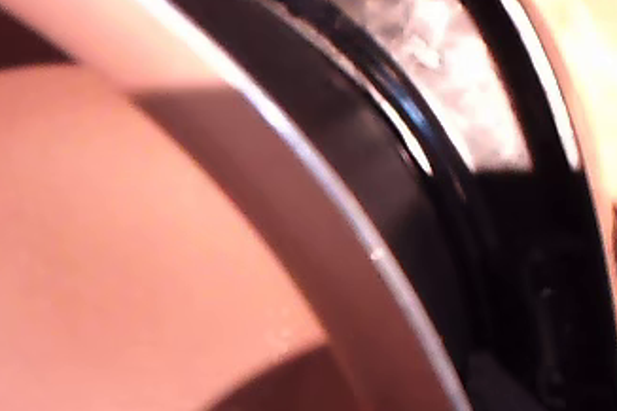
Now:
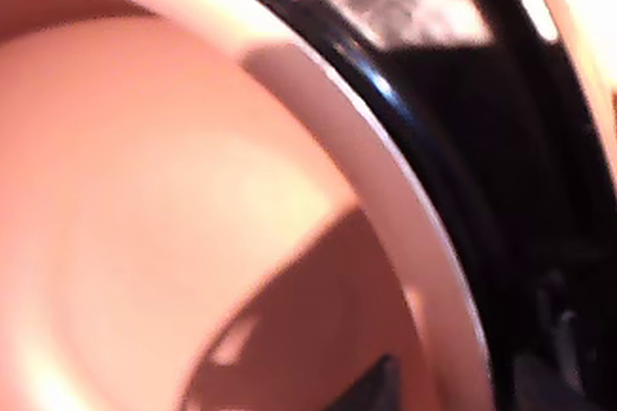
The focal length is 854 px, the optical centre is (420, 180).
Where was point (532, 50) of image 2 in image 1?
[529, 79]
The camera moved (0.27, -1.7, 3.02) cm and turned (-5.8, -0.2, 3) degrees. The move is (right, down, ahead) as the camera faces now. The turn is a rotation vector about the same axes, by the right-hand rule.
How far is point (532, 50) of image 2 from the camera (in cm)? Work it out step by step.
In image 1: (529, 79)
Lens distortion: small
Corrected for the turn = (529, 79) rotated by (5.8, 0.2, -3) degrees = (526, -16)
Parallax in y = -16 - 50 = -66 px
Pixels from centre = -16 - 180 = -196 px
Depth = (focal length × move down - pixels from centre × move ahead) / parallax = (854 × (-1.7) - (-196) × 3.02) / (-66) = (-1451.8 - (-591.92)) / (-66) = -859.88 / (-66) = 13.0 cm
